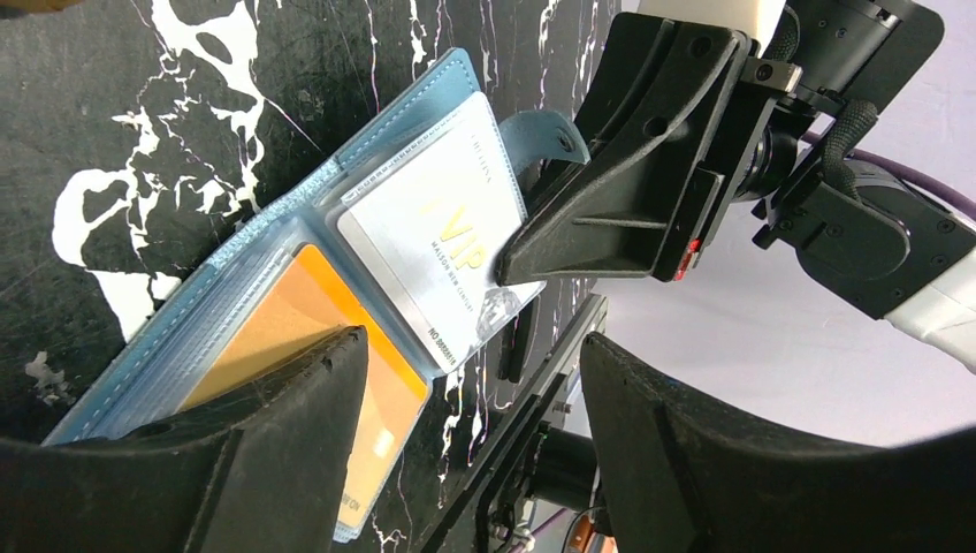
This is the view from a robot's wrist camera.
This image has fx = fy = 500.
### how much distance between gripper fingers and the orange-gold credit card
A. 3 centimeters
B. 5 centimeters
B

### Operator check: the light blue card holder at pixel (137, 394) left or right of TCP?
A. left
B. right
A

